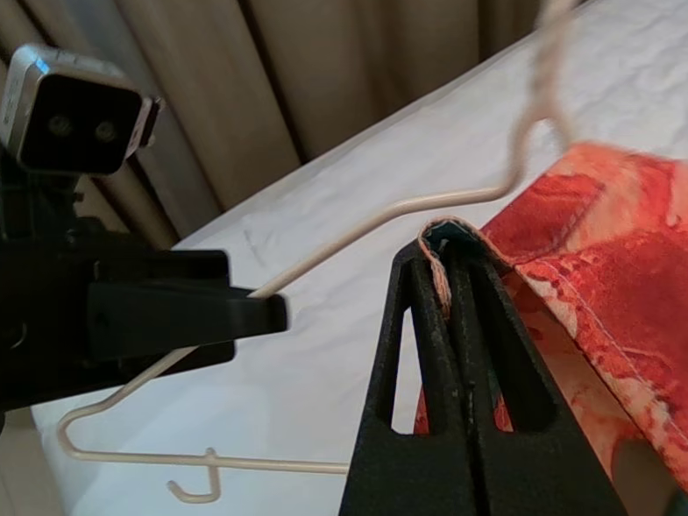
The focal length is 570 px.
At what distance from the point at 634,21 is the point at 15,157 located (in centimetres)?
101.7

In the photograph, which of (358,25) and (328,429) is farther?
(358,25)

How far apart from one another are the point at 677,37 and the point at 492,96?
0.34m

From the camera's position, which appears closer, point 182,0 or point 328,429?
point 328,429

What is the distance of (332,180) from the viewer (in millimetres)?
819

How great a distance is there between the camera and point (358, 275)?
0.72 metres

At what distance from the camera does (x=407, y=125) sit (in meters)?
0.87

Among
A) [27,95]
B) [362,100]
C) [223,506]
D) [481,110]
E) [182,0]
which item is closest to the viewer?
[27,95]

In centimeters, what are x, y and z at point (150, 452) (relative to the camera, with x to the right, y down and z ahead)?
(-20.6, 20.9, 61.7)

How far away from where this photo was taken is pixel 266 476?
579 millimetres

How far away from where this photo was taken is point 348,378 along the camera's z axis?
63.5 cm

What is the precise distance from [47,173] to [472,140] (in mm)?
680

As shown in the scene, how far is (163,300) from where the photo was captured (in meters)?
0.19

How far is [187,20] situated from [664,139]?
39.82 inches

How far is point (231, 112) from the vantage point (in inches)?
57.81

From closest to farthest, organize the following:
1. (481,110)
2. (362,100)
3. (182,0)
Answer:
1. (481,110)
2. (182,0)
3. (362,100)

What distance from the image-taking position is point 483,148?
82.9cm

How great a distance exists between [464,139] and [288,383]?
44.8 centimetres

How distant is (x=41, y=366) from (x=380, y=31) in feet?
4.84

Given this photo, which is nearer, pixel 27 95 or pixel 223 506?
pixel 27 95

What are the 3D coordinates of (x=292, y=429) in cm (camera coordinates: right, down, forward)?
(-5.4, 18.5, 60.7)

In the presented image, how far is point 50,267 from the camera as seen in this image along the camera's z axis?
0.21 metres

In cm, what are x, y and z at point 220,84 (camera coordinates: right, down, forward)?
(-29.3, -41.7, 141.5)
